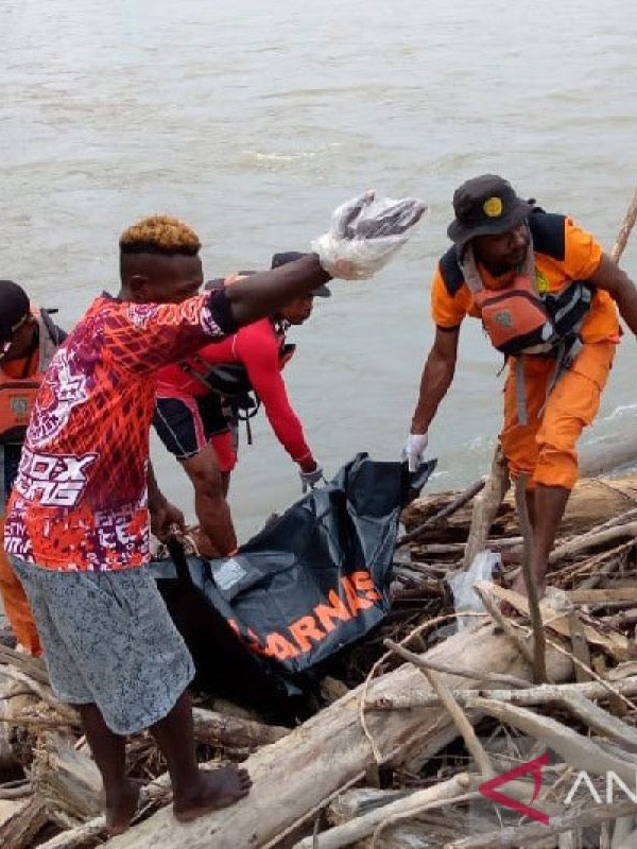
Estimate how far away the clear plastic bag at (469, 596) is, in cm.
459.8
